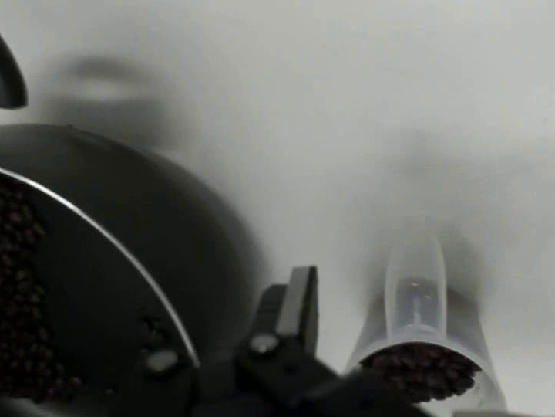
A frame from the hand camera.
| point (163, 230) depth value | 0.29 m |
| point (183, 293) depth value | 0.27 m |
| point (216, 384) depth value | 0.11 m |
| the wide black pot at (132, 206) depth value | 0.28 m |
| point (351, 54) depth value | 0.31 m |
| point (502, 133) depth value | 0.30 m |
